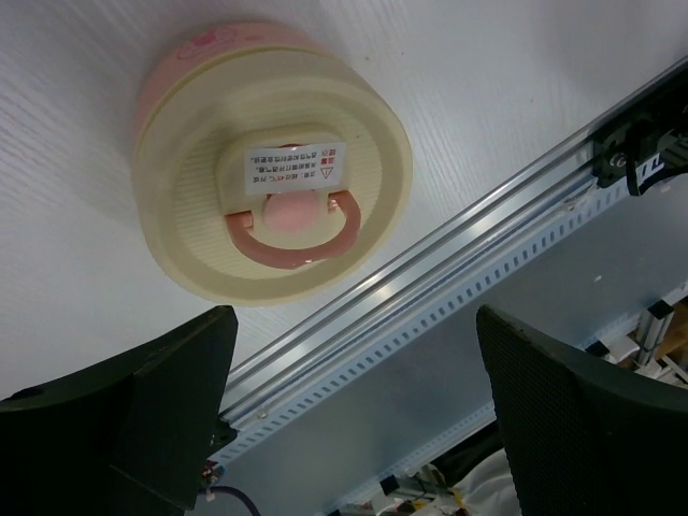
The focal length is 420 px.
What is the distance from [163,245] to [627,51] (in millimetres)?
322

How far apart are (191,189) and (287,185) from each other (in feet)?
0.12

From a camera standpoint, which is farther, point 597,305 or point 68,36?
point 597,305

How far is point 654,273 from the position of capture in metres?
0.62

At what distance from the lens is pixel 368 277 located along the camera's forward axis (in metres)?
0.34

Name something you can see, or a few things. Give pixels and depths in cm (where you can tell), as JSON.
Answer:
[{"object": "round pink lunch box", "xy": [161, 82], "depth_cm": 15.3}, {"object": "pink ring handle", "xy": [327, 249]}]

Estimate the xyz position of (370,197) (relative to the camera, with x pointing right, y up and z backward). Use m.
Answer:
(0.010, 0.029, -0.196)

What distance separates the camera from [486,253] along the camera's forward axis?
15.04 inches

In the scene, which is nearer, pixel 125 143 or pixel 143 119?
pixel 143 119

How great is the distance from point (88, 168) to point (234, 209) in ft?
0.28

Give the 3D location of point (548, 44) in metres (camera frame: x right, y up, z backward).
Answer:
(0.122, 0.131, -0.254)

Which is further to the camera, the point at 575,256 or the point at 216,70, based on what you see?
the point at 575,256

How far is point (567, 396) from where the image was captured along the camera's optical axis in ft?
0.27

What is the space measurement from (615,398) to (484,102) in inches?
9.24

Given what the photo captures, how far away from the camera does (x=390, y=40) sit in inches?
8.31

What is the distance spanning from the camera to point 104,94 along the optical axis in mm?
175

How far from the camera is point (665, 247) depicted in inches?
22.40

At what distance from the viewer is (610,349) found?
31.11 inches
